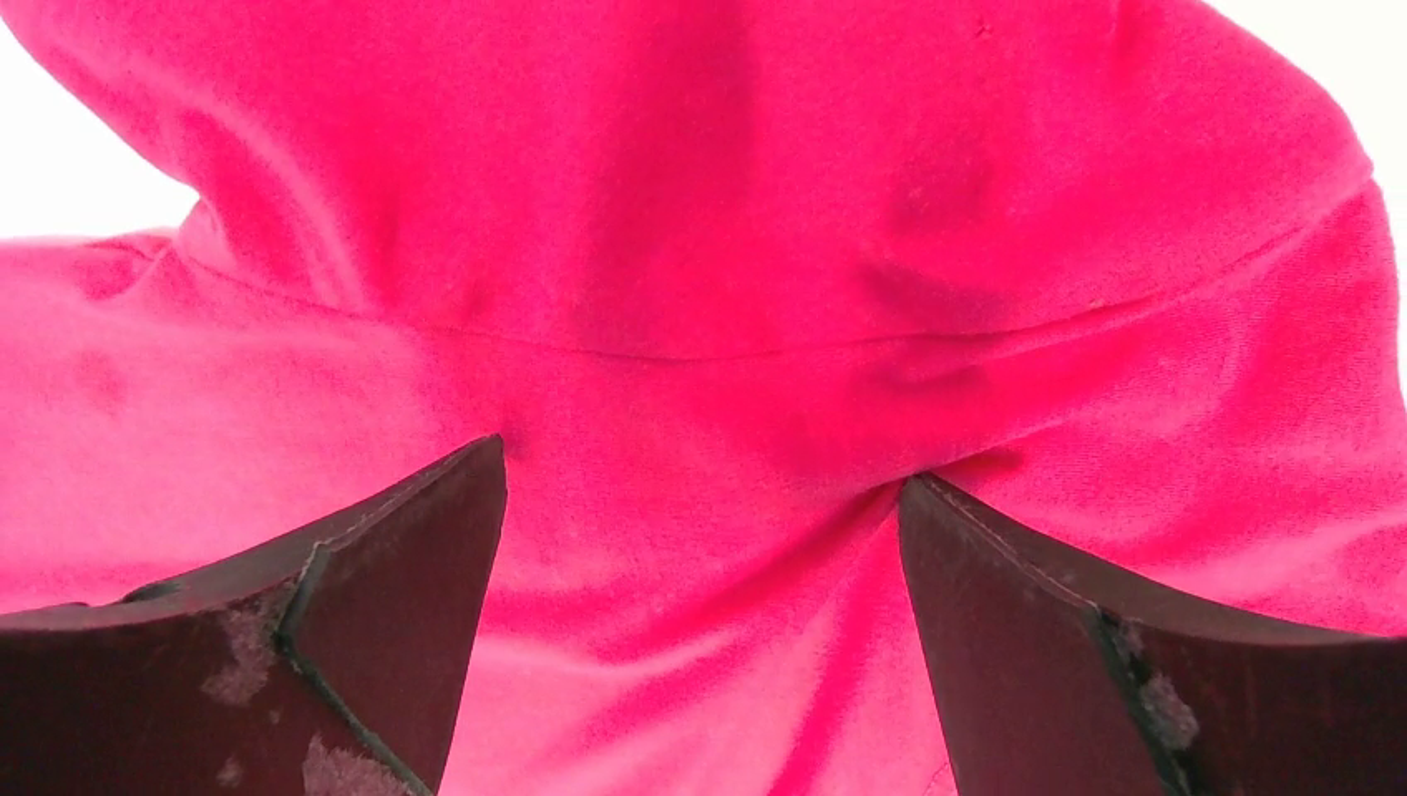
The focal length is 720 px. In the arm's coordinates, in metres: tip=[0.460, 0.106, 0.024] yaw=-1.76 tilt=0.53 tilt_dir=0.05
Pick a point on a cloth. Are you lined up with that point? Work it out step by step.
Cloth: at (788, 252)
Spot straight below the gripper: (694, 478)
Offset right in the picture ~ 0.017 m
Offset up in the picture ~ 0.047 m
Picture right, in the arm's axes = (cos(yaw), sin(yaw)) = (cos(-1.76), sin(-1.76)) = (-0.188, -0.982)
Picture up, in the arm's axes = (-sin(yaw), cos(yaw)) = (0.982, -0.188)
Move = offset right * picture right + offset up * picture up = 0.017 * (-0.188, -0.982) + 0.047 * (0.982, -0.188) = (0.043, -0.026) m
New position = tip + move = (0.460, 0.106) + (0.043, -0.026) = (0.503, 0.080) m
Length of the move = sqrt(0.043**2 + (-0.026)**2) = 0.050 m
Lined up (within 0.02 m)? 0.050 >= 0.02, so no
